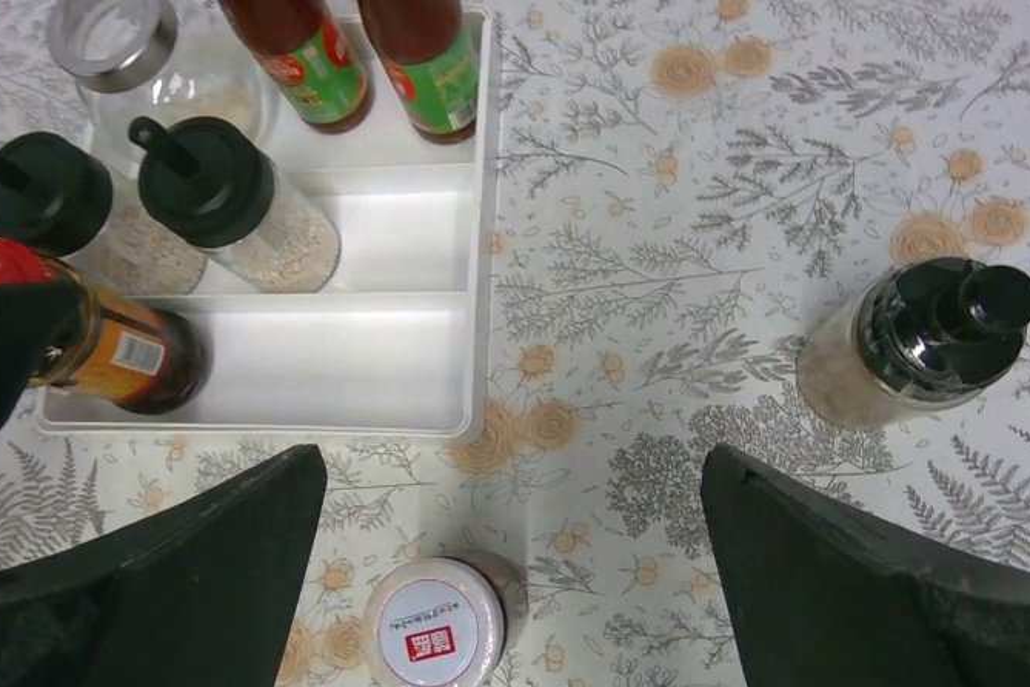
- width of the black lid seen at (205, 170) in scene (inches): 2.6
- farther from lens, the tray or the white-lidded jar seen at (445, 607): tray
- the black lid seen at (205, 170) → the tray seen at (354, 361) length (inches): 5.4
